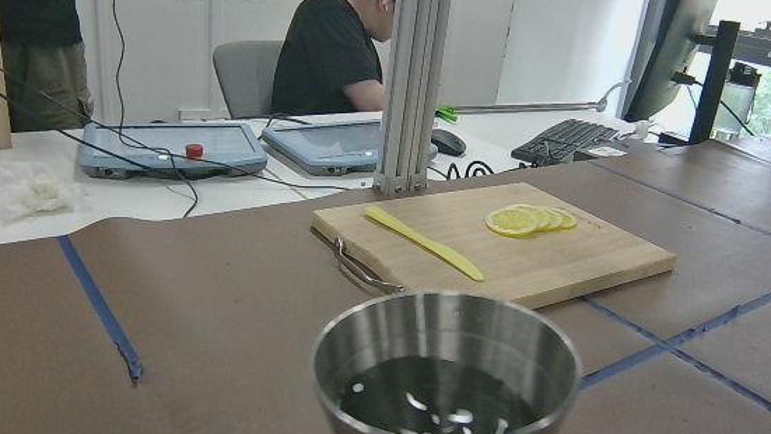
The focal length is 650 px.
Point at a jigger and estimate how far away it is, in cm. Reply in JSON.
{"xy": [447, 389], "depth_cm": 21.5}
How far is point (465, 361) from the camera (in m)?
0.22
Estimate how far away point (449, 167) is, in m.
1.30
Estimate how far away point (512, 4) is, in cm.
255.7
